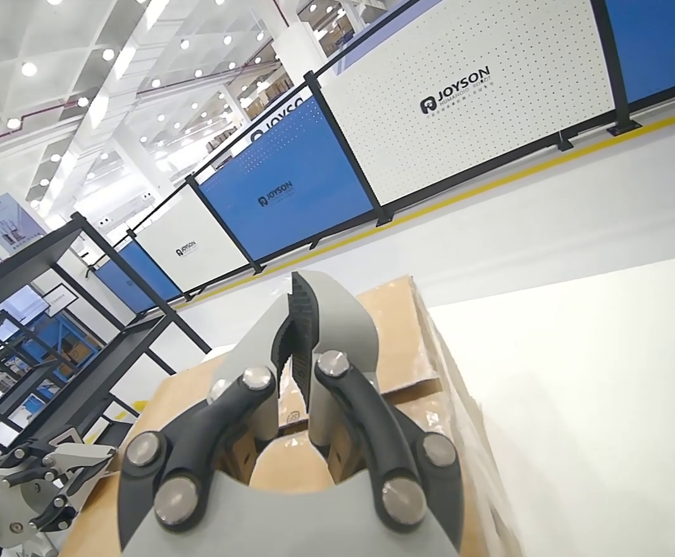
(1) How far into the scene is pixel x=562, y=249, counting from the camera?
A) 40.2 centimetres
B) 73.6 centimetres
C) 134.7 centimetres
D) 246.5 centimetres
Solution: C) 134.7 centimetres
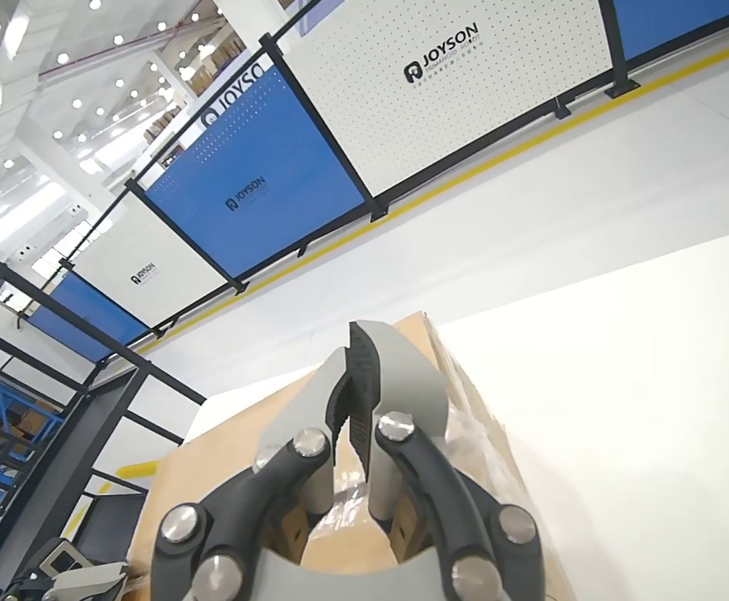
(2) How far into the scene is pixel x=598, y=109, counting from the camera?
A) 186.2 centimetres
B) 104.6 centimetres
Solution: A) 186.2 centimetres
